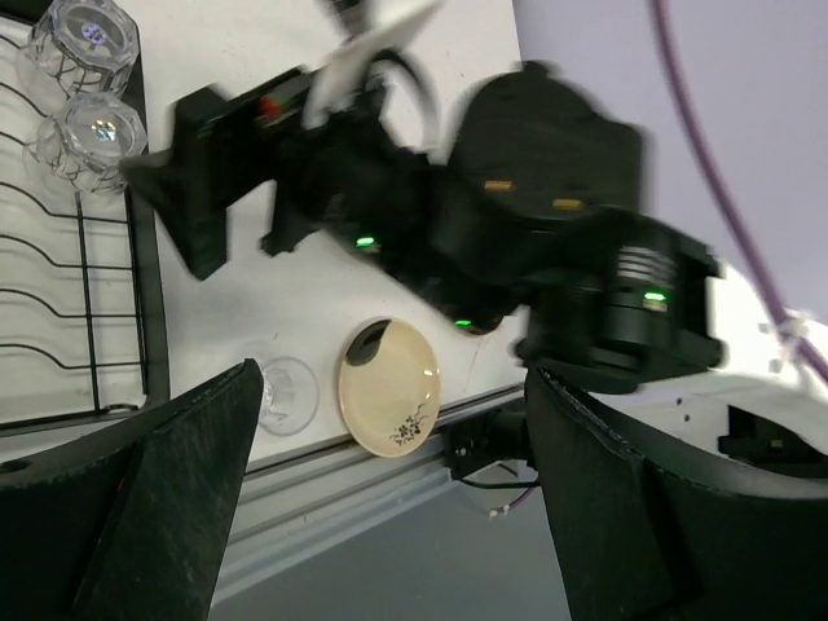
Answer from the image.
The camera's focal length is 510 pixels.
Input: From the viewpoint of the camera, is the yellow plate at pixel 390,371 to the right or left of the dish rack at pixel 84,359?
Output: right
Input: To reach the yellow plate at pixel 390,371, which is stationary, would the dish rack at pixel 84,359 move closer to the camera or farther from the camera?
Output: farther
